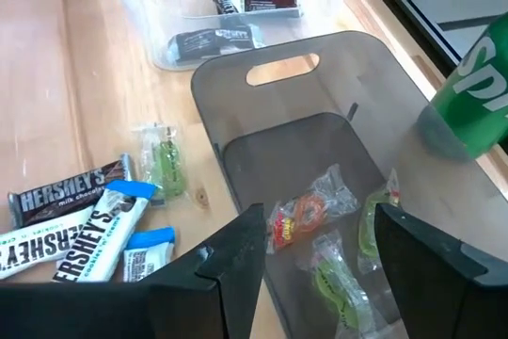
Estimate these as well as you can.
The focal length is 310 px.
<question>Given the gripper's current pointing direction, how far ahead of the fingertips is the green can seen at (499, 80)?</question>
<answer>11 centimetres</answer>
<question>Give the horizontal offset in the image from the fingertips to the green can seen at (499, 80).</question>
<answer>12 centimetres right</answer>
<question>In this camera frame, is the green can seen at (499, 80) above or below where the gripper is pointing, i.e. should it move up or down?</question>
<answer>Up</answer>
